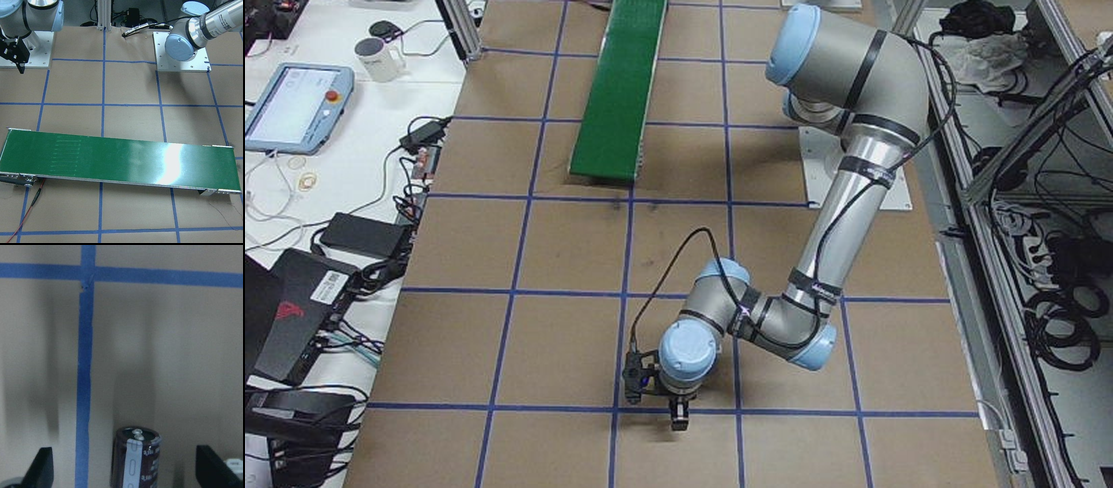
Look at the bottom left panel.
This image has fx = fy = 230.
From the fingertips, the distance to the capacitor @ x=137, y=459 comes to 2 cm.
